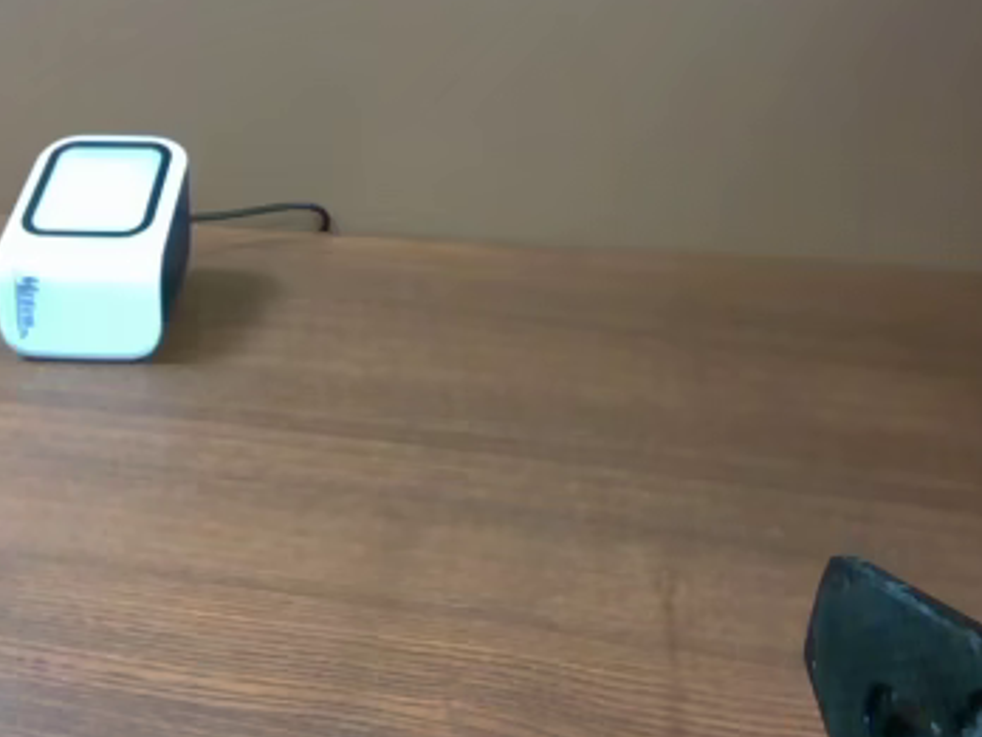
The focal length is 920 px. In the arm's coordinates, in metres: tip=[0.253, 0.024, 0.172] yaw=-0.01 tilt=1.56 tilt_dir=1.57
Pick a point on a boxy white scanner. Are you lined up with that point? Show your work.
Boxy white scanner: pixel (91, 249)
Going straight down, the gripper lands: below the image
Error right in the image ≈ -0.149 m
Error up in the image ≈ 0.364 m
Image right, in the arm's axes = (cos(yaw), sin(yaw)) = (cos(-0.01), sin(-0.01)) = (1.000, -0.010)
Image up, in the arm's axes = (-sin(yaw), cos(yaw)) = (0.010, 1.000)
Move = error right · image right + error up · image up = -0.149 · (1.000, -0.010) + 0.364 · (0.010, 1.000) = (-0.145, 0.365) m
Goal = tip + move = (0.253, 0.024) + (-0.145, 0.365) = (0.108, 0.389) m
Distance to move = √((-0.145)² + 0.365²) = 0.393 m
Lined up (within 0.02 m)? 0.393 ≥ 0.02, so no
